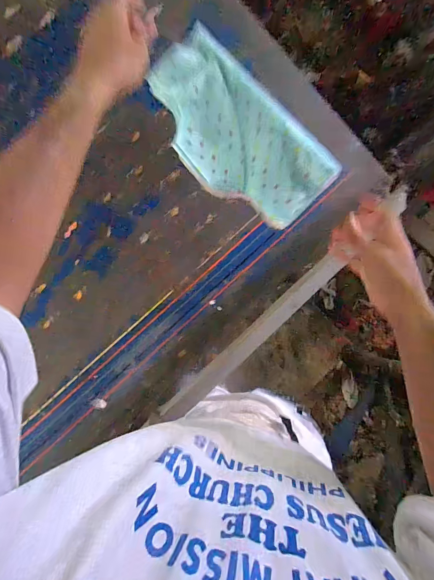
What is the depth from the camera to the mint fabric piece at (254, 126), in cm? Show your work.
Opposite edges: (156, 59), (306, 209)
True size across the line of sight: about 31.9 cm
Apparent size = sqrt((306 - 156)^2 + (209 - 59)^2) = 212 px
Focal length: about 320 px
Depth = focal length * true size / apparent size = 320 * 31.9 / 212 = 48.2 cm
